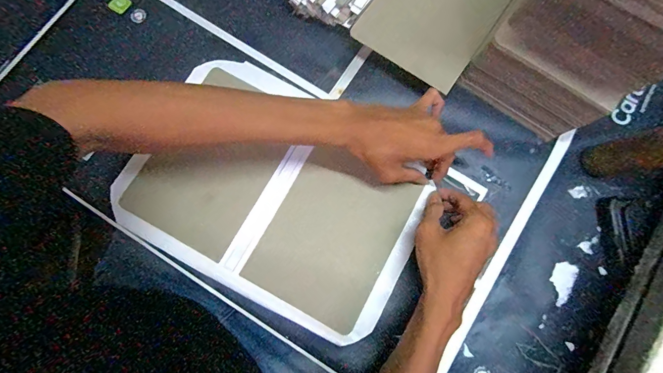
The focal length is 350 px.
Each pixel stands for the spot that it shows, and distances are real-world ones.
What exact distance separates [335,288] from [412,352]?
0.374ft

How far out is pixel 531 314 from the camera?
407mm

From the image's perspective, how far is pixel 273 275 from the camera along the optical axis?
1.347ft

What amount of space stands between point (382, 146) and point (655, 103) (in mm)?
399

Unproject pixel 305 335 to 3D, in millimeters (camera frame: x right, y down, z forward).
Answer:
(-29, 169, 395)

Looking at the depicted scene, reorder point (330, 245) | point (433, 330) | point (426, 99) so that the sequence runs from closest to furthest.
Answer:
point (433, 330), point (426, 99), point (330, 245)

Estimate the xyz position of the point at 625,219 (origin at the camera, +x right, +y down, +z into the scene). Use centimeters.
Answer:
(35.3, 4.0, 41.2)

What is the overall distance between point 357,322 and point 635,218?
35.1cm

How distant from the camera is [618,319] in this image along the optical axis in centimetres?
35.1

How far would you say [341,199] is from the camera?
43.2 centimetres

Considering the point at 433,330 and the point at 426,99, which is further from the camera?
the point at 426,99

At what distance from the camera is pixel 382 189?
432 millimetres

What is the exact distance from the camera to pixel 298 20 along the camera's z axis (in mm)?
475

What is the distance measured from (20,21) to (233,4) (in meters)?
0.424

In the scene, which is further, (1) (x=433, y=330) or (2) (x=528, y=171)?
(2) (x=528, y=171)

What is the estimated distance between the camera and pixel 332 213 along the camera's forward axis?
430 millimetres

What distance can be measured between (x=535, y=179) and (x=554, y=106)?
0.299 feet

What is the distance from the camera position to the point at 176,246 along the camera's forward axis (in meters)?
0.415

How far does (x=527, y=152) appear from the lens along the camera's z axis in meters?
0.444

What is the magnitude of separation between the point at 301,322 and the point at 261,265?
3.16 inches

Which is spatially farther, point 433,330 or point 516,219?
point 516,219

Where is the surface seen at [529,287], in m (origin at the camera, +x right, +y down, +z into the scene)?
(0.239, 0.122, 0.414)

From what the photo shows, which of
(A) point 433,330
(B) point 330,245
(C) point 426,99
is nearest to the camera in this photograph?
(A) point 433,330
